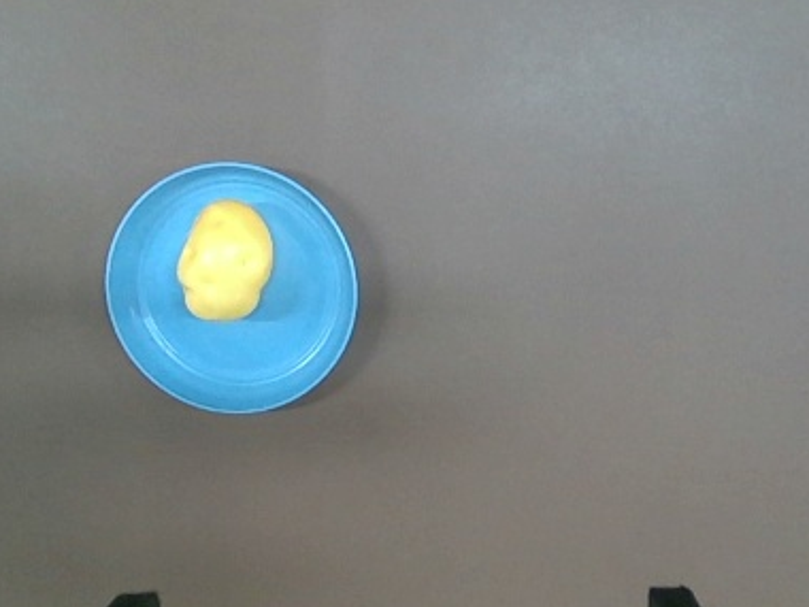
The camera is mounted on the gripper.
If a slot were cut just big enough for the yellow potato near column 226, row 256 to pass through lying flat, could the blue plate near column 250, row 365 also pass through it?
no
Would the blue plate near column 250, row 365 be right of centre in a horizontally flipped copy of this image?
yes
Which should you avoid if you want the smaller object, the yellow potato near column 226, row 256 or the blue plate near column 250, row 365?
the blue plate
When the blue plate near column 250, row 365 is dragged toward the photo's centre, which side of it trails, right or left?
left
